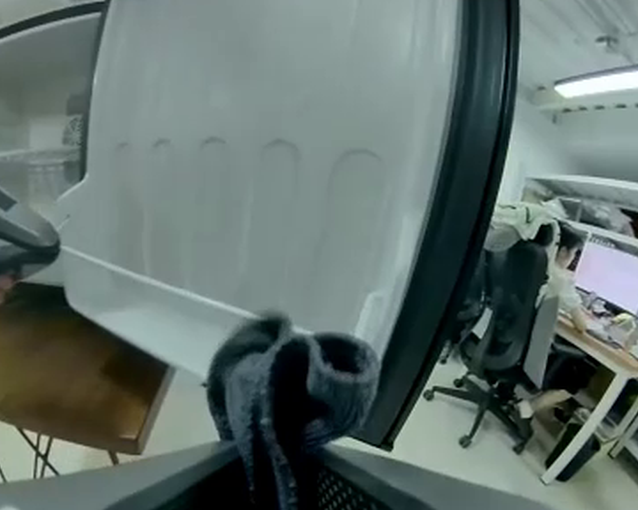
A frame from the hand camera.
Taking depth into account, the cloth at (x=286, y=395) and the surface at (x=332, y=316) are 116 mm apart.
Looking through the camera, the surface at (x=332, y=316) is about 190 mm away.
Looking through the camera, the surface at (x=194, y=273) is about 227 mm away.
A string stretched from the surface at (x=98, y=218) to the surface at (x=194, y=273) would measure 149 mm.
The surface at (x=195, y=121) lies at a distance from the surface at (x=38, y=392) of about 354 mm.
